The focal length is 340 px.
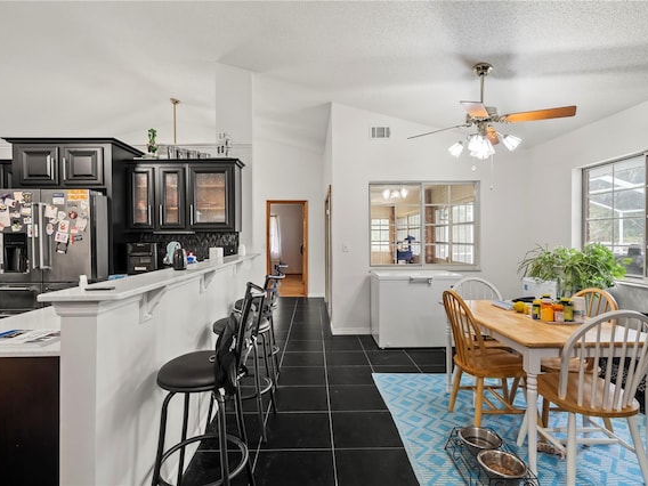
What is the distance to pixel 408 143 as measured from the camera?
4.72 m

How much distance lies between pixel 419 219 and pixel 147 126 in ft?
16.4

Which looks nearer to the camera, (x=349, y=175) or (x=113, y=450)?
(x=113, y=450)

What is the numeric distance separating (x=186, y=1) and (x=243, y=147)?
5.17 ft

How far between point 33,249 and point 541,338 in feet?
14.1

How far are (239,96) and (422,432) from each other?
379cm

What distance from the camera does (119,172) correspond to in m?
3.97

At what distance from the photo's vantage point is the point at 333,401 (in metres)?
2.80

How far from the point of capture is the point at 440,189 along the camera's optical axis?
4.92 metres

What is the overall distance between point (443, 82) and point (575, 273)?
7.50ft

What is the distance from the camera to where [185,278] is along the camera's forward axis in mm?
1843

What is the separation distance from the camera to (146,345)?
1586mm

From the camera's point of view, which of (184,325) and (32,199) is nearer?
(184,325)

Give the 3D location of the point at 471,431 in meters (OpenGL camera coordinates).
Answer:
(0.90, -1.15, -2.12)

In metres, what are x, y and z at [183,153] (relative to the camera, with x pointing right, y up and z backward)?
(-1.71, 1.09, -4.15)

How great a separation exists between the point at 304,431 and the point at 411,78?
340 centimetres

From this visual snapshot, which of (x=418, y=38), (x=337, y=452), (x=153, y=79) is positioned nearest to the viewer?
(x=337, y=452)

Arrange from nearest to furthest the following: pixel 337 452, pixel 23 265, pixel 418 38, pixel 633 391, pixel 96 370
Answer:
1. pixel 96 370
2. pixel 633 391
3. pixel 337 452
4. pixel 418 38
5. pixel 23 265

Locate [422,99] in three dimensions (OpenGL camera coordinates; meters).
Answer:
(1.15, 1.67, -4.04)

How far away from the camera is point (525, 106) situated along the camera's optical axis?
3724 millimetres

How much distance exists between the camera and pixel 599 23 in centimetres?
238

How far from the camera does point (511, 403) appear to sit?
8.48 ft

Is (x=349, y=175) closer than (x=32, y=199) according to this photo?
No
